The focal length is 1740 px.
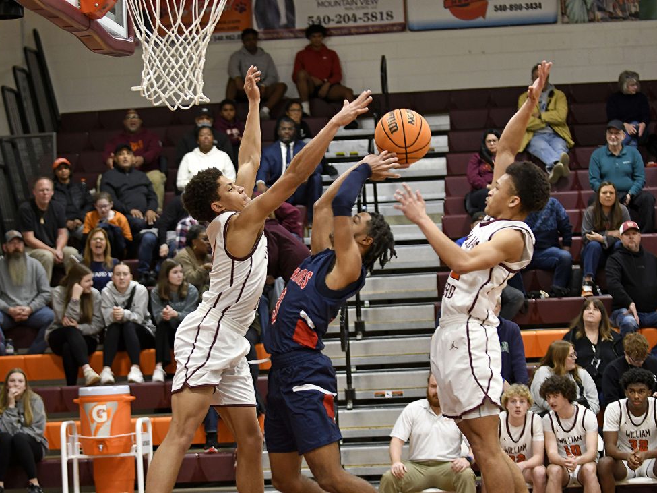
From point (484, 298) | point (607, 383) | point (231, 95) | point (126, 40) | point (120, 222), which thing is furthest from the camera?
point (231, 95)

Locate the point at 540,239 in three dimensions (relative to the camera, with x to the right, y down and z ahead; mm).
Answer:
(2047, -72, 16804)

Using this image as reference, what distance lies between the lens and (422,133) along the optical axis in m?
9.32

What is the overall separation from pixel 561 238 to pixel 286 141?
3178 millimetres

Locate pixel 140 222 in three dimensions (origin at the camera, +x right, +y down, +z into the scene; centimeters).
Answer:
(-201, -25, 1858)

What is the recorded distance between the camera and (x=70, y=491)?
14.5m

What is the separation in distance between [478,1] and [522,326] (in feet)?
24.8

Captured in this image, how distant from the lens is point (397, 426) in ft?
44.4

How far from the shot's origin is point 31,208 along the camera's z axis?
58.3 ft

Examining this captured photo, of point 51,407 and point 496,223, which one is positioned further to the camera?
point 51,407

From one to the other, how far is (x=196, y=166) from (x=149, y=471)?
10.5 m

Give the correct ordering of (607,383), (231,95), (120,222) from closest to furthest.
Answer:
(607,383) → (120,222) → (231,95)

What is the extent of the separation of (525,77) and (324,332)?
14.8m

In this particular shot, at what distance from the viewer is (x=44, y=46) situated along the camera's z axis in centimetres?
2392

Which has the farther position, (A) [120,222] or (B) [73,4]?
(A) [120,222]

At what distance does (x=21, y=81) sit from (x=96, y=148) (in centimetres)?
131

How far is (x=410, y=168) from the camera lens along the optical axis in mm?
20467

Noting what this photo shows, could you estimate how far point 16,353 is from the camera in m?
16.8

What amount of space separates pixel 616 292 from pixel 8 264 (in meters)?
5.78

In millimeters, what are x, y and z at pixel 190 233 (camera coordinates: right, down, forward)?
(-1300, -120, 16344)

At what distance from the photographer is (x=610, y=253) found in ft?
54.9

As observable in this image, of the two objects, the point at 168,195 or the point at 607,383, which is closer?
the point at 607,383

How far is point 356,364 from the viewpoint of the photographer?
16.1 metres
